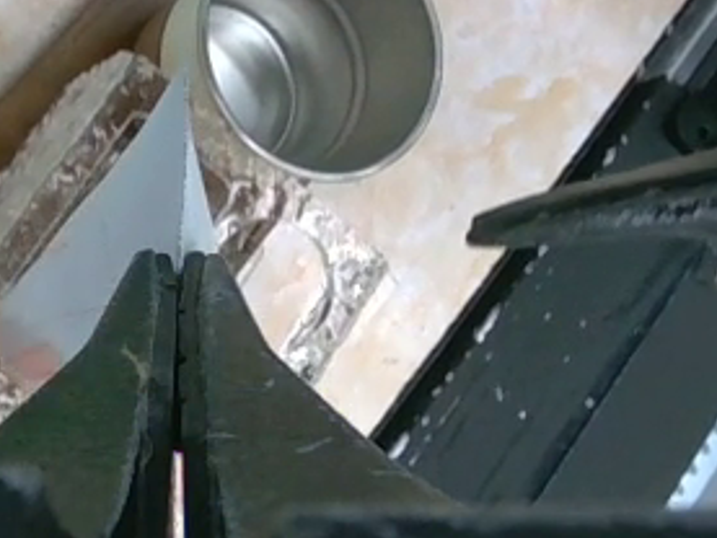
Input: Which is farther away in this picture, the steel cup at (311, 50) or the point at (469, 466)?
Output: point at (469, 466)
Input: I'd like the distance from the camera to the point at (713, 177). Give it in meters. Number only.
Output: 0.176
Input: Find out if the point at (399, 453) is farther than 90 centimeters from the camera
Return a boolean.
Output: false
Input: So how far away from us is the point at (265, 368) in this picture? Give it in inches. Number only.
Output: 4.1
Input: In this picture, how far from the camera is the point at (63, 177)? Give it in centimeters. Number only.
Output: 28.6
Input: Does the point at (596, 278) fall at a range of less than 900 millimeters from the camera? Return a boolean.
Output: true
